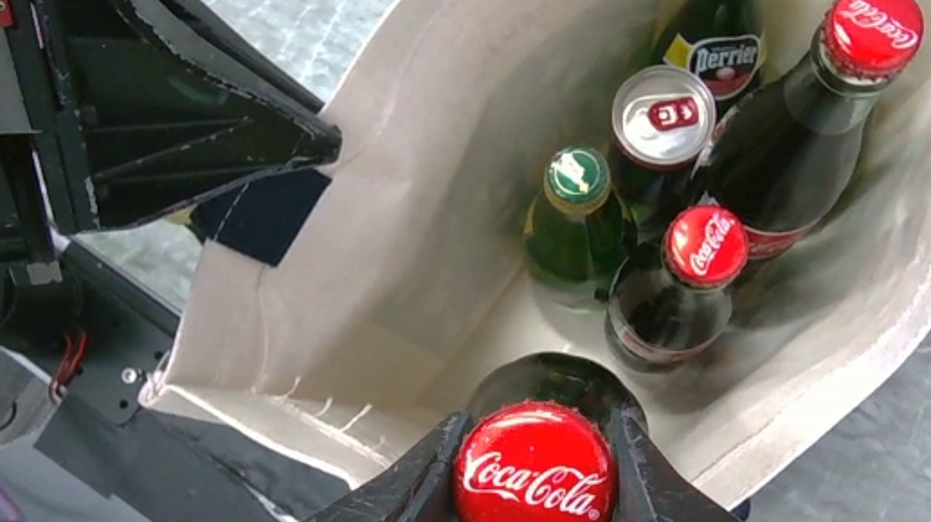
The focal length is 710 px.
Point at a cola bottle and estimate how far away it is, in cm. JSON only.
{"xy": [512, 515], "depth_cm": 9.4}
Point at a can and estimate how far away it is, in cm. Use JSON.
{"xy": [665, 107], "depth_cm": 35.2}
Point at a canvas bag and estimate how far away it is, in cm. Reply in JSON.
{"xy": [337, 350], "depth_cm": 29.2}
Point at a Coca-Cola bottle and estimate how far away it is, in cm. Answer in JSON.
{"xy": [777, 164], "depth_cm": 26.8}
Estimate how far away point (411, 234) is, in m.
0.307
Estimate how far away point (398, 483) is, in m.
0.106
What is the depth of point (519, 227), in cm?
43.7
